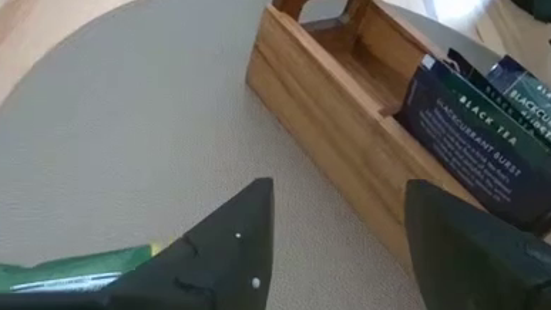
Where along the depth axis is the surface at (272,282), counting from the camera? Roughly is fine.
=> 184mm
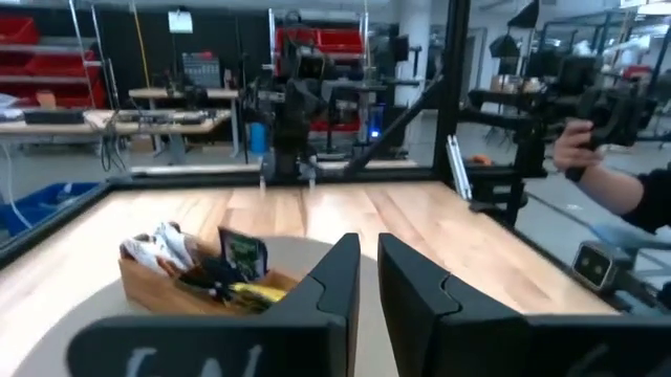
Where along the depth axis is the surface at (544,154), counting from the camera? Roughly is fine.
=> 822mm
